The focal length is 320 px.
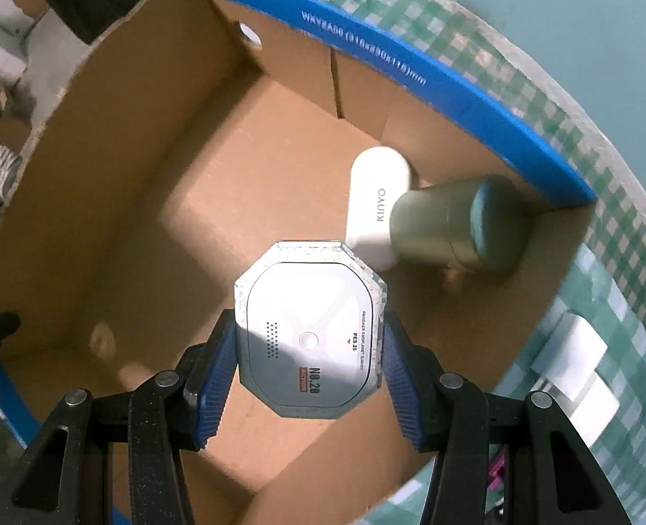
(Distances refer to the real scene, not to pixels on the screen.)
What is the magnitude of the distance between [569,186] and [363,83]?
105 millimetres

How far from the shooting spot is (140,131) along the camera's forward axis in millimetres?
171

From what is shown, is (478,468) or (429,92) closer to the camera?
(478,468)

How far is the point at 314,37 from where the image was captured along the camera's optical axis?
0.117m

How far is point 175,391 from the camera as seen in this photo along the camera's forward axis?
0.238 feet

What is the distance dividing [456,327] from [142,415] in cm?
14.1

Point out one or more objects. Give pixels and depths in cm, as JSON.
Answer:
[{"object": "open cardboard box", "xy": [124, 193], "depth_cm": 19.7}, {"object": "white oblong case", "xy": [371, 204], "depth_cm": 17.7}, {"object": "grey-green cylinder", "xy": [456, 224], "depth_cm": 12.5}]

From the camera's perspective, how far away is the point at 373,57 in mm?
108

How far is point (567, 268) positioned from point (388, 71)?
0.103 metres

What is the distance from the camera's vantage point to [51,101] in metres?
1.004

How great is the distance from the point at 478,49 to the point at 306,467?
73.6cm

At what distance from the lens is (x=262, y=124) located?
207 mm

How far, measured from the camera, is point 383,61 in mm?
107

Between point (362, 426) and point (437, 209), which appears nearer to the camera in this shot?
point (437, 209)

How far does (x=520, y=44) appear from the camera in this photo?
441mm

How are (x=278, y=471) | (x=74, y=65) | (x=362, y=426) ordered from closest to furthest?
(x=362, y=426)
(x=278, y=471)
(x=74, y=65)

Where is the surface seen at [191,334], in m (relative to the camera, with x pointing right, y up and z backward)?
(-0.094, -0.053, -0.214)

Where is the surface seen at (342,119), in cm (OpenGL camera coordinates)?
(1.4, 9.7, -20.2)
